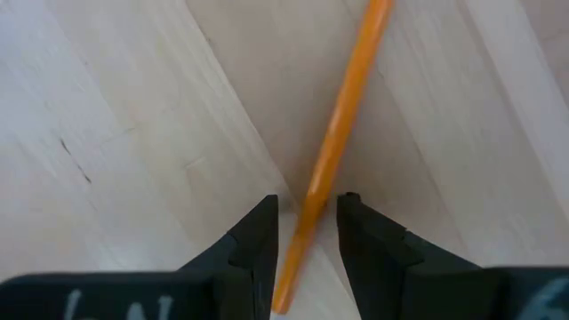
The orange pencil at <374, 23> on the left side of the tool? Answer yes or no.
No.
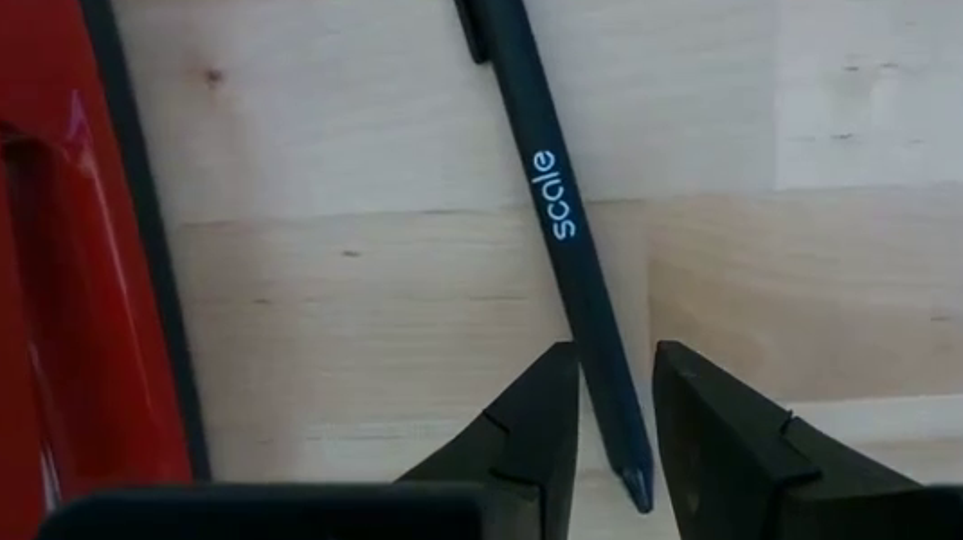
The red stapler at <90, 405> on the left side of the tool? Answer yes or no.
Yes.
